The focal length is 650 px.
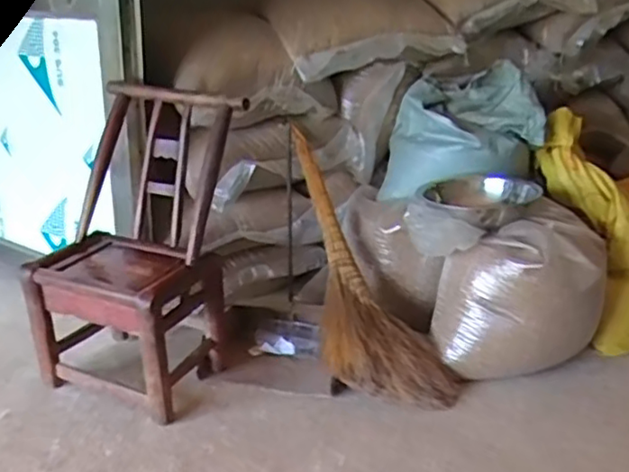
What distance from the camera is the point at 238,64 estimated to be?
5.238 ft

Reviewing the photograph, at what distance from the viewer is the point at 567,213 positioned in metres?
1.628

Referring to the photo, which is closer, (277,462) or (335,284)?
(277,462)

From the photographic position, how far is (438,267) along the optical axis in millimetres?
1579

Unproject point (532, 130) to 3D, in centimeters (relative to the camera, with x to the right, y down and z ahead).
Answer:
(57.4, -27.9, 170.1)

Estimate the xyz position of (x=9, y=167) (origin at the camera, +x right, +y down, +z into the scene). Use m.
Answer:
(-0.893, -0.202, 1.906)

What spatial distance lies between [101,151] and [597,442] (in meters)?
1.289

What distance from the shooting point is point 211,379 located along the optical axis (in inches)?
58.00

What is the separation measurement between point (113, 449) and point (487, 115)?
3.959 ft

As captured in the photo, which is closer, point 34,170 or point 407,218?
point 407,218

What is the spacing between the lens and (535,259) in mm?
1369

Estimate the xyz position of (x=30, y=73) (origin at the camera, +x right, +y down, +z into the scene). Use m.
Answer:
(-0.738, -0.422, 1.691)

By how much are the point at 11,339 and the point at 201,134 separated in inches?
29.42

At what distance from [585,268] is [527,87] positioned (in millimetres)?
507

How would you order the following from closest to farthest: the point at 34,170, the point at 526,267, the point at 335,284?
1. the point at 526,267
2. the point at 335,284
3. the point at 34,170

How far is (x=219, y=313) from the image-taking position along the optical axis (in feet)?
4.890

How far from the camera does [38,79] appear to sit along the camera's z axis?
1689 mm

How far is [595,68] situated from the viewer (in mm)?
2032

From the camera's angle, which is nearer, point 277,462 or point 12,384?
point 277,462

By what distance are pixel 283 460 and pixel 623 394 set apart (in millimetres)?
802

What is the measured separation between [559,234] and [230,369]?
815mm

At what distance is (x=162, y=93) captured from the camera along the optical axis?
144.4 centimetres

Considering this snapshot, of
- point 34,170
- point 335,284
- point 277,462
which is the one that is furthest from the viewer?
point 34,170
